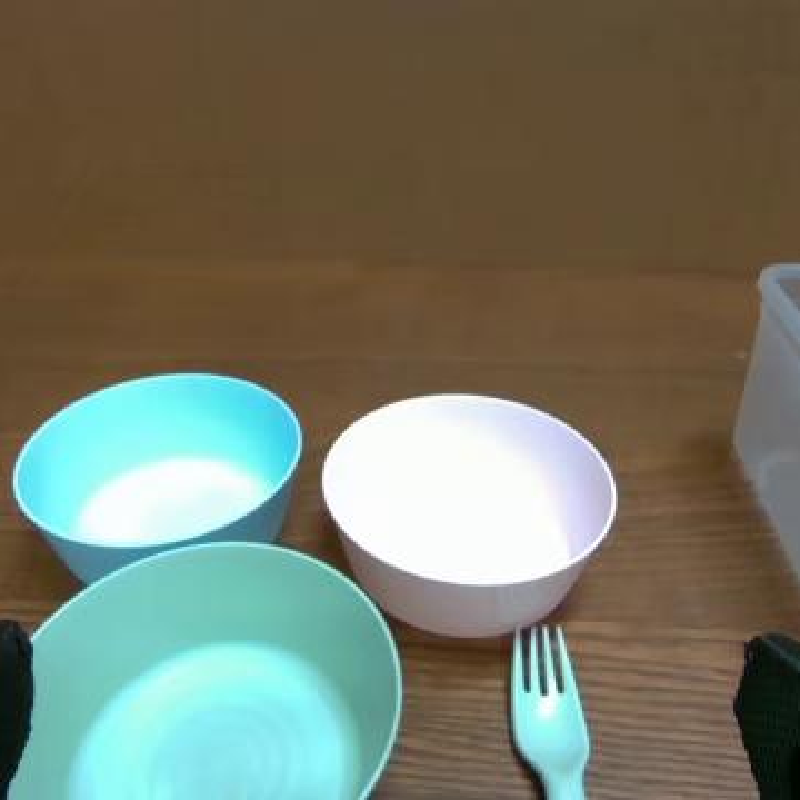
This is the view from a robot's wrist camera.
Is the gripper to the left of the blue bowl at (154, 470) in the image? No.
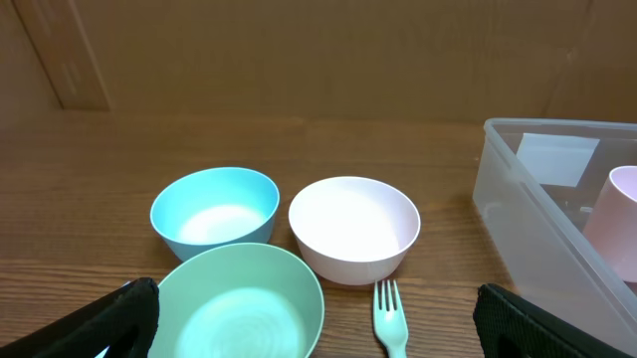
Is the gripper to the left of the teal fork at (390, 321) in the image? Yes.
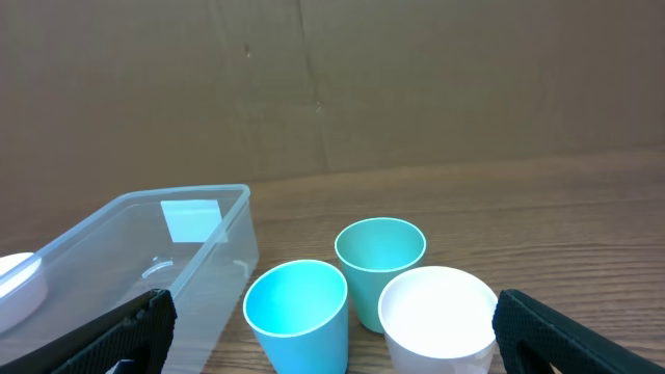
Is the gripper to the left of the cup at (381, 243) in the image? Yes.
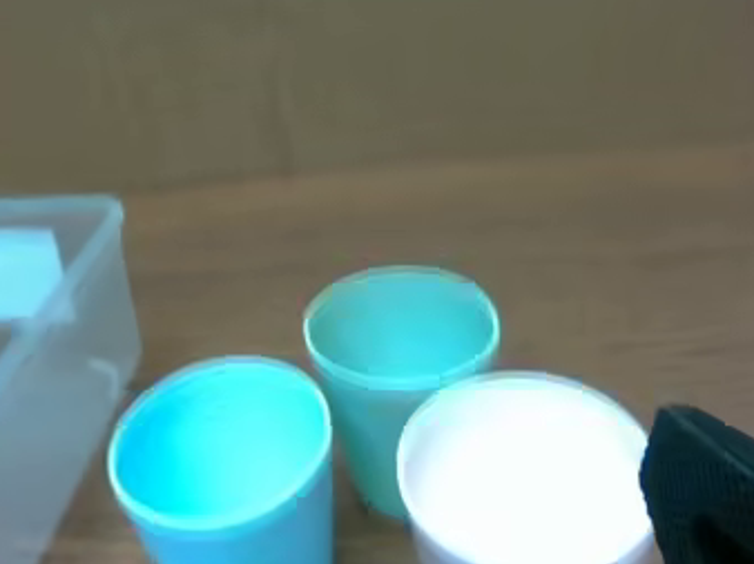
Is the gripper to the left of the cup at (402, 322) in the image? Yes.
